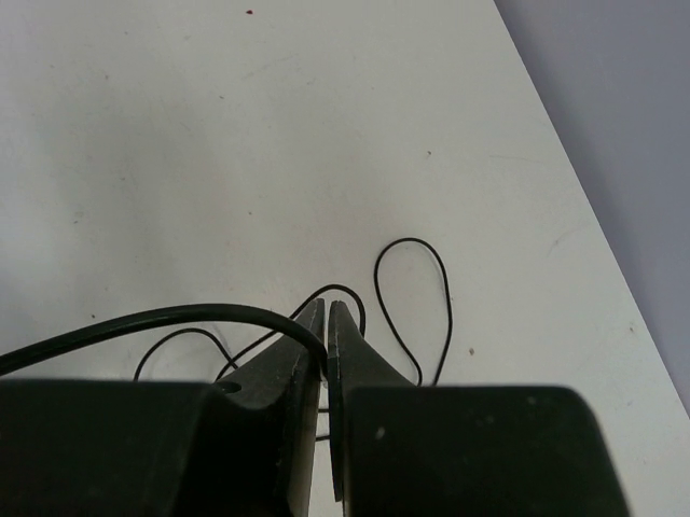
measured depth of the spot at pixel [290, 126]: 41 cm
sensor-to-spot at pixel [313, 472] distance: 9 cm
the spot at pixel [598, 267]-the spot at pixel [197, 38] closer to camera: the spot at pixel [197, 38]
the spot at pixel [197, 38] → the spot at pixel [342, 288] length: 27 cm
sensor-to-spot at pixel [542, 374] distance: 43 cm
